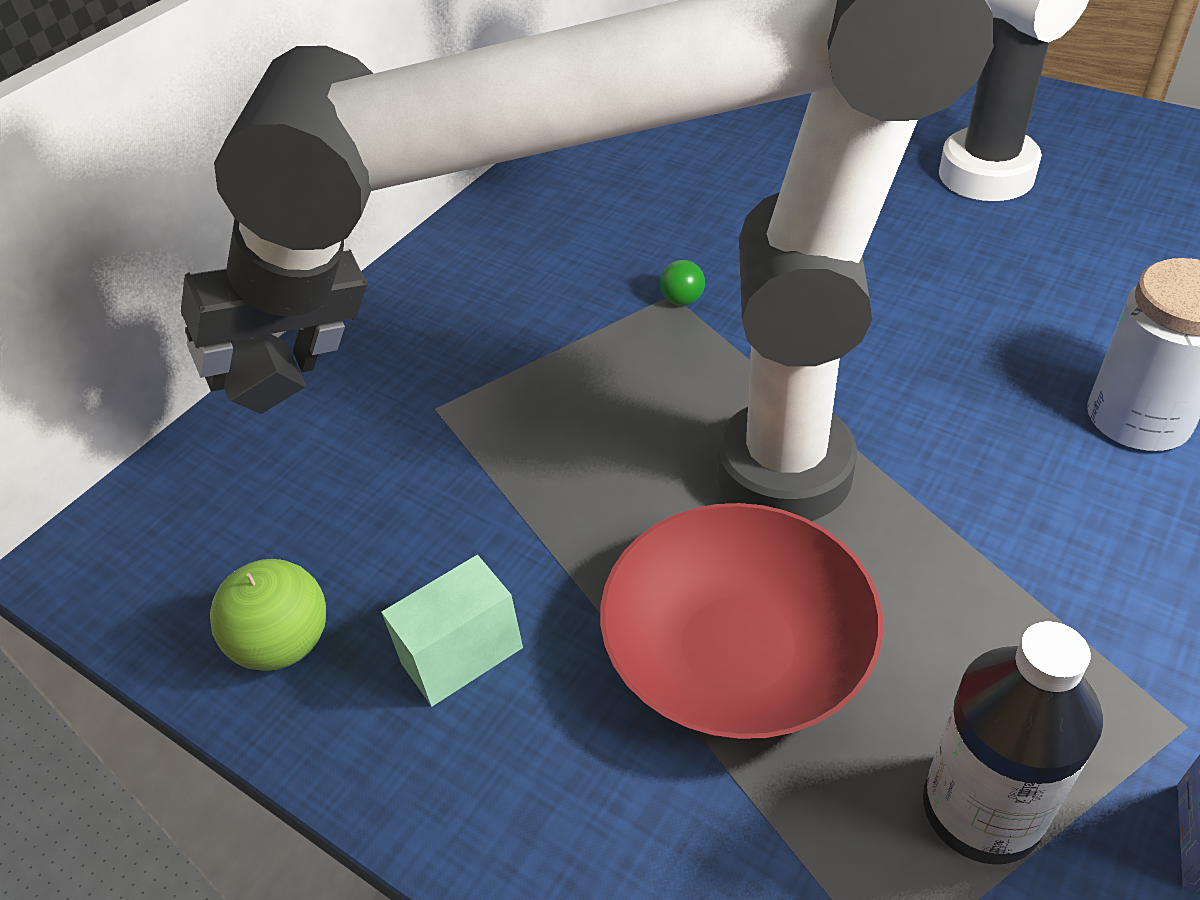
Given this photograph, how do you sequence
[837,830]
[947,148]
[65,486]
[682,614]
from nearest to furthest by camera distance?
[837,830]
[682,614]
[65,486]
[947,148]

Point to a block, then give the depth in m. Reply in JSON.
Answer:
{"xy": [262, 373], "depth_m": 0.721}

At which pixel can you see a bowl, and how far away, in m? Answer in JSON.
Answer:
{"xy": [741, 621], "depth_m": 0.697}

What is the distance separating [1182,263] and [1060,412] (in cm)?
14.1

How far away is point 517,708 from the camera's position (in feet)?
2.195

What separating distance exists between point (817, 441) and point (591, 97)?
1.007 ft

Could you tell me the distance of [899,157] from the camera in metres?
0.568

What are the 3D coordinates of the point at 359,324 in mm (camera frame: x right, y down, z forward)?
(-219, -114, 947)

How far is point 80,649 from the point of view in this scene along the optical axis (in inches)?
28.47

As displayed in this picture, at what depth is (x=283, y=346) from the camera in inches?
29.83

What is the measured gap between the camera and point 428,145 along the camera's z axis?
540 mm

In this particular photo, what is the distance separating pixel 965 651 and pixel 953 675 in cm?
2.1

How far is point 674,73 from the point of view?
1.700ft

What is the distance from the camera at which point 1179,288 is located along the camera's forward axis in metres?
0.710

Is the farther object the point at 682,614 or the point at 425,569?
the point at 425,569

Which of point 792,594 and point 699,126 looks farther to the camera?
point 699,126

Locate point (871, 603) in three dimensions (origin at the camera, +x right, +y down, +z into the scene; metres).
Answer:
(0.172, 0.097, 0.659)

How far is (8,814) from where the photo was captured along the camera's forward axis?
164.8 cm

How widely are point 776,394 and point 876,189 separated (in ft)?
0.534
